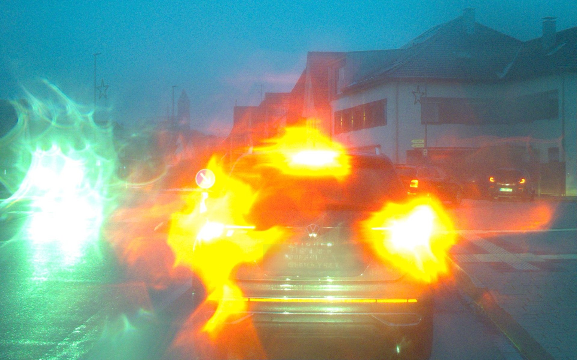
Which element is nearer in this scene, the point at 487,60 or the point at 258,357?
the point at 258,357

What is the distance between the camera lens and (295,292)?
705 cm

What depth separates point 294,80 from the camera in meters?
7.08

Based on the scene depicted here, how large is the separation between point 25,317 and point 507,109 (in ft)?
197

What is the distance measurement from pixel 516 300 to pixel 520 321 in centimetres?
105

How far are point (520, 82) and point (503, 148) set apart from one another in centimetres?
439

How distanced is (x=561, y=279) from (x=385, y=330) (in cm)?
588

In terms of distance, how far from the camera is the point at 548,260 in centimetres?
1455

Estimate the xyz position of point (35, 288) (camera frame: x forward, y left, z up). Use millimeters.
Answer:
(12155, 2965, -1318)

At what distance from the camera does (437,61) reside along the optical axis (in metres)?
67.9

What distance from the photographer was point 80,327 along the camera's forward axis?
9595 millimetres

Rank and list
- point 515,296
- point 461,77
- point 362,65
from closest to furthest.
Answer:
1. point 515,296
2. point 461,77
3. point 362,65

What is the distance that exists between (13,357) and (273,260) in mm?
2389

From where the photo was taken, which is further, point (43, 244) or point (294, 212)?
point (43, 244)

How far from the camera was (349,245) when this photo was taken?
23.3 feet

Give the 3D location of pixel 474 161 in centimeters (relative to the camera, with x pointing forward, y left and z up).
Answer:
(6659, -1213, 94)

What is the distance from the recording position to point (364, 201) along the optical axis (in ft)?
23.2

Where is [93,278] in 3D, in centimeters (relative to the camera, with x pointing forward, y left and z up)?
(1323, 249, -131)

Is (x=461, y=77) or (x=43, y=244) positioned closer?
(x=43, y=244)

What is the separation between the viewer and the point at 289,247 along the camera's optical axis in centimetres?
712

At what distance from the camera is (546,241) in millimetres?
17775

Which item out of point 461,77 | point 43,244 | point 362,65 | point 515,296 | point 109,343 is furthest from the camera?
point 362,65

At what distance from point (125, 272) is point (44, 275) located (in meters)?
1.40
